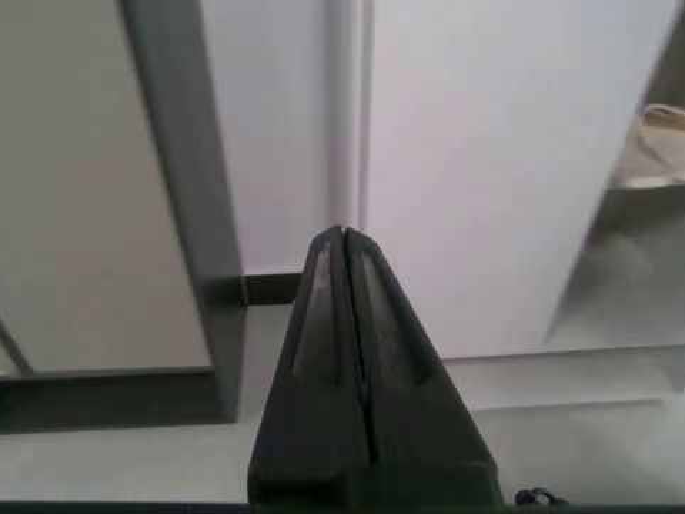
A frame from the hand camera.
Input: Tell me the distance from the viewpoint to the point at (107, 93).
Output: 39.8 centimetres
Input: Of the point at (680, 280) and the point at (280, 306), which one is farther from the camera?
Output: the point at (280, 306)
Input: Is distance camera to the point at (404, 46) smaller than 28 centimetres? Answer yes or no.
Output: no
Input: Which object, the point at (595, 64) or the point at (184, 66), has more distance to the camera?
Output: the point at (184, 66)
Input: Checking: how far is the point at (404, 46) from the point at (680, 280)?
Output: 61.5 centimetres
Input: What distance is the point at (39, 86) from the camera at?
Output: 38.9 centimetres
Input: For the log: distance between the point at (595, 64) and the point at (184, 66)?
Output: 41.4 centimetres
